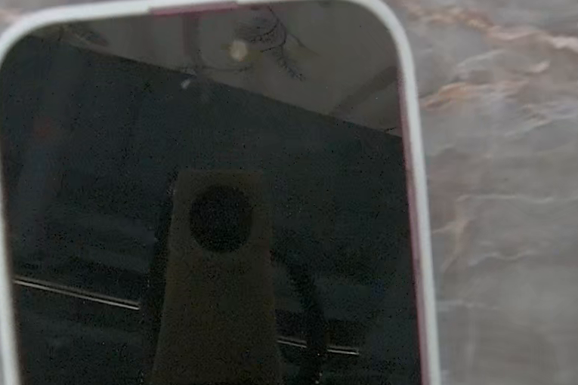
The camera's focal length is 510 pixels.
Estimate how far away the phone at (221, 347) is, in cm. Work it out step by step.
Physical size ≈ 7.5 cm
Edge pixels: (5, 366), (434, 330)
Apparent size = √((434 - 5)² + (366 - 330)²) = 431 px
Distance from the camera = focal length × physical size / apparent size = 510 × 7.5 / 431 = 8.9 cm
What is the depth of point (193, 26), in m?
0.085
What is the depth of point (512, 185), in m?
0.096
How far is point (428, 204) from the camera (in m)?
0.090
